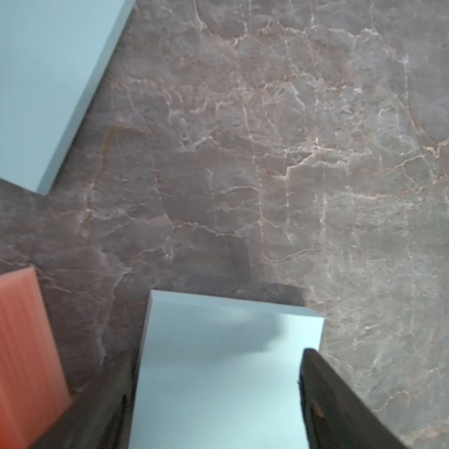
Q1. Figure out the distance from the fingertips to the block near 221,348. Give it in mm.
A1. Close to 6 millimetres.

